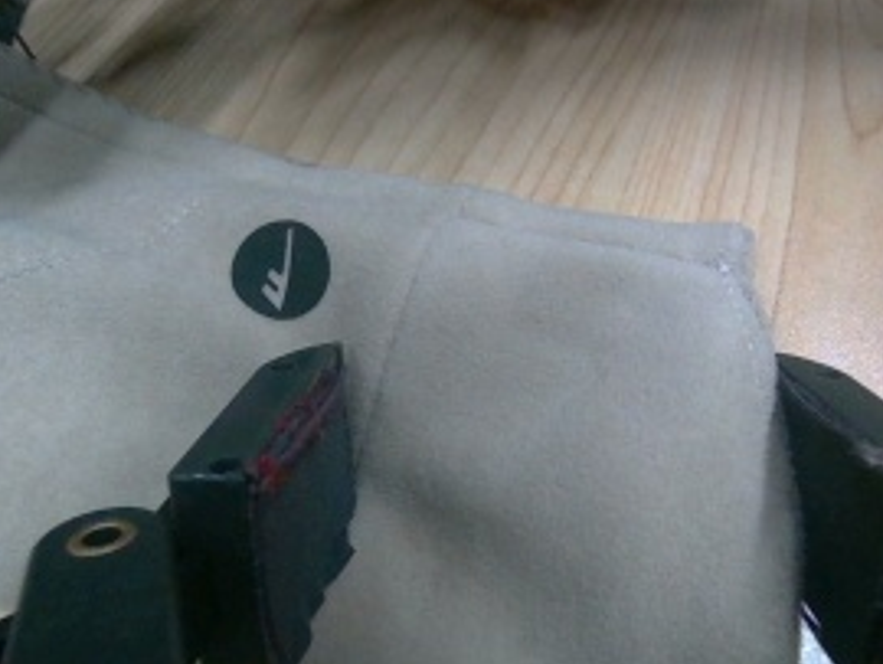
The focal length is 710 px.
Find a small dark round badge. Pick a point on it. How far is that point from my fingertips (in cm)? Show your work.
Where the fingertips would meet: pixel (541, 427), depth ≈ 11.4 cm
Small dark round badge: pixel (279, 269), depth ≈ 11.3 cm
Ahead = object depth − fingertip depth = 11.3 − 11.4 = -0.1 cm
Right of the fingertips ≈ -4.2 cm
Down from the fingertips ≈ -2.5 cm
Distance = √(ahead² + right² + down²) = √((-0.1)² + (-4.2)² + (-2.5)²) = 4.9 cm
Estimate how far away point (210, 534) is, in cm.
6.7
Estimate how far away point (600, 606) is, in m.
0.084
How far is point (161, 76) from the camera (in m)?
0.161
